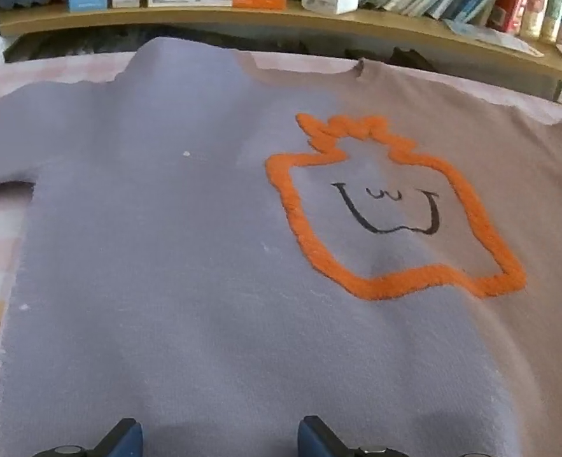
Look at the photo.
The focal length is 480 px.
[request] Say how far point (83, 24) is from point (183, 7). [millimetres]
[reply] 107 millimetres.
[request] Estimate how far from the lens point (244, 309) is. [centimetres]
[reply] 19.4 centimetres.
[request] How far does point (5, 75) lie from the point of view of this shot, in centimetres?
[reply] 40.3 centimetres.
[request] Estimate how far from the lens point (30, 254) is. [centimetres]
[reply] 20.6 centimetres.
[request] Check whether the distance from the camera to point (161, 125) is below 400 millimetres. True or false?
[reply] True.
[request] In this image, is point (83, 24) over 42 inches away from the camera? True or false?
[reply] False.
